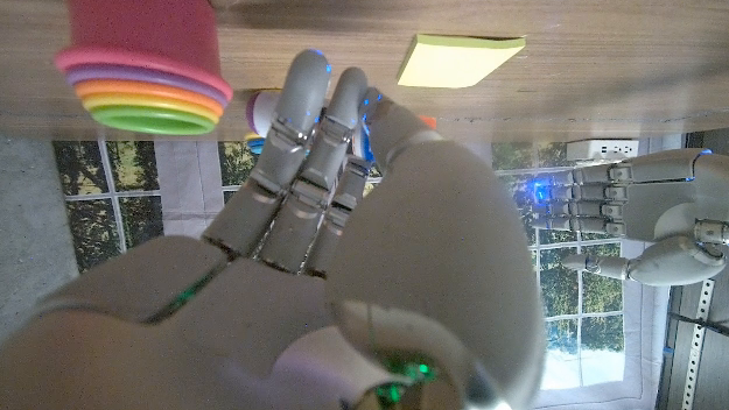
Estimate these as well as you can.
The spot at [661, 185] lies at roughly 26 cm from the camera.
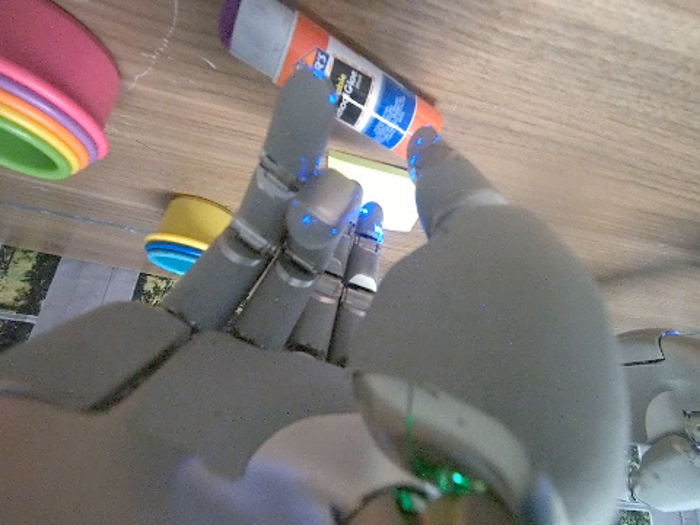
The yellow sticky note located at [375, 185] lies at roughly 24 cm from the camera.
